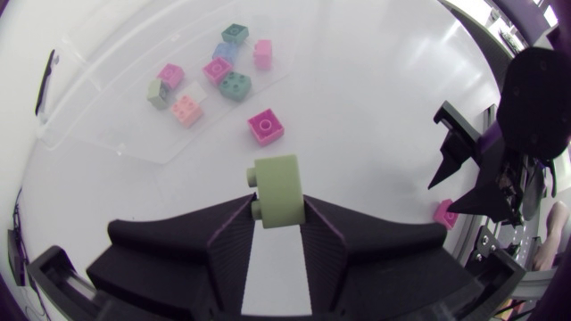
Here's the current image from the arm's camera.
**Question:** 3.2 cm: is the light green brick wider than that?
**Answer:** no

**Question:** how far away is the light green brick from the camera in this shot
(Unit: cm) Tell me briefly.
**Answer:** Roughly 9.1 cm.

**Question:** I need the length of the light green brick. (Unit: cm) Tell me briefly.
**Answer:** 3.3 cm.

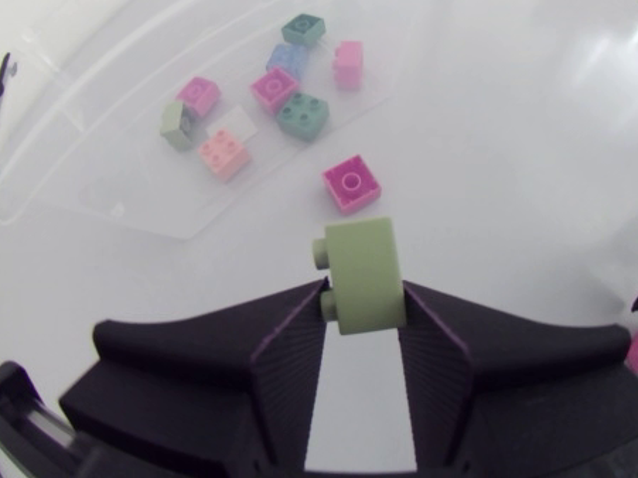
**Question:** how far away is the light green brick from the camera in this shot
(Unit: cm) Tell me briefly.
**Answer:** Roughly 9.0 cm.

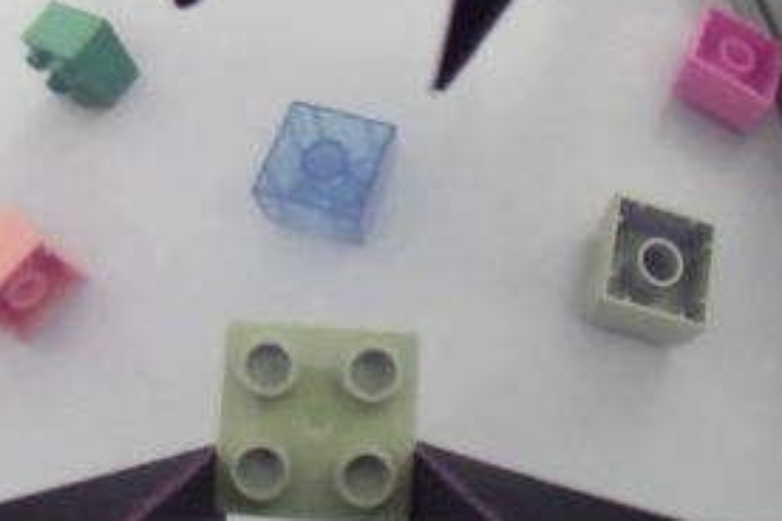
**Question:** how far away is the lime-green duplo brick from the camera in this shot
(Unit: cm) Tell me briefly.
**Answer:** Roughly 9.7 cm.

